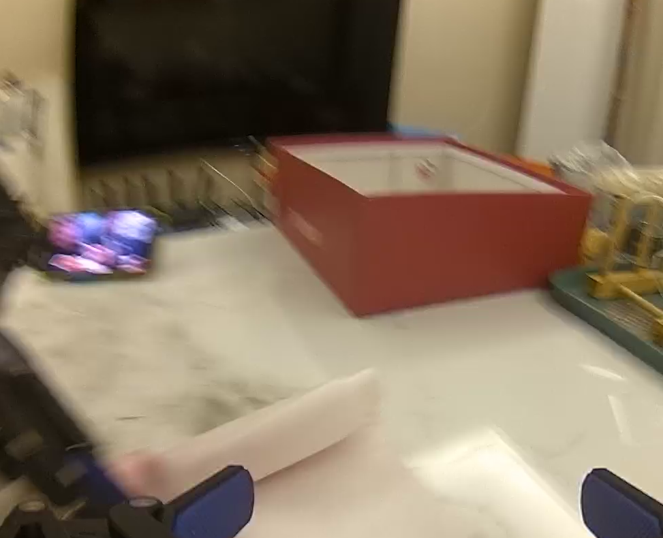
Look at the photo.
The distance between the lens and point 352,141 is 637 millimetres.
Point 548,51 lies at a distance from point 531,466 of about 2117 millimetres.
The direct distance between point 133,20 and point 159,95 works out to 292 millimetres.
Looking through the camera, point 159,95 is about 1608 millimetres away.
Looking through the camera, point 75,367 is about 355 millimetres away.
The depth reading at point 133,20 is 1461 millimetres.
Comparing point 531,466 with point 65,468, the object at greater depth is point 531,466.
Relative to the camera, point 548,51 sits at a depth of 1905 millimetres.
